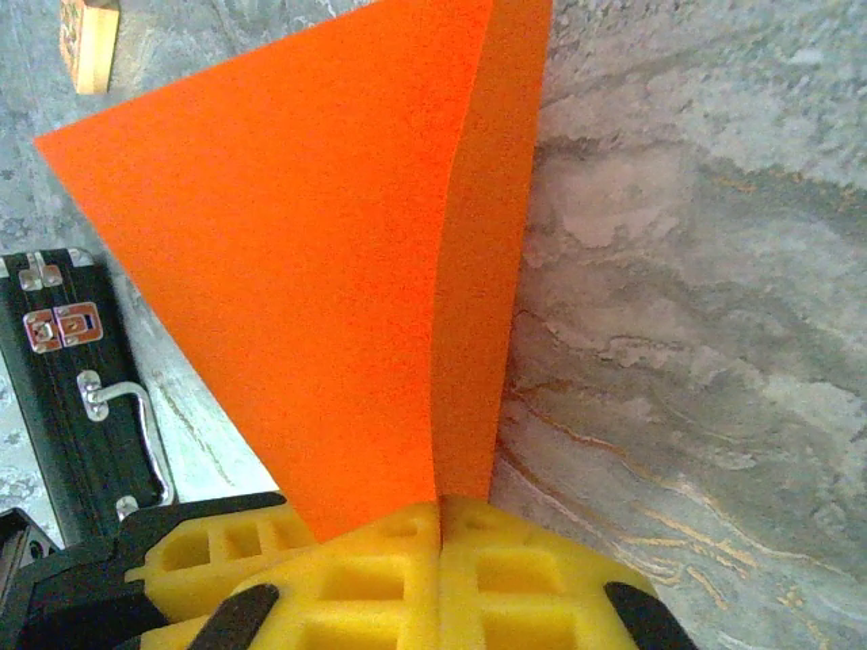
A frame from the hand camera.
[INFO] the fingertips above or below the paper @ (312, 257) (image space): below
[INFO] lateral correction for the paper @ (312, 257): left
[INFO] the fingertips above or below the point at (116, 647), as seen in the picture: above
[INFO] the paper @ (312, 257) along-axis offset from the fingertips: 0.036 meters
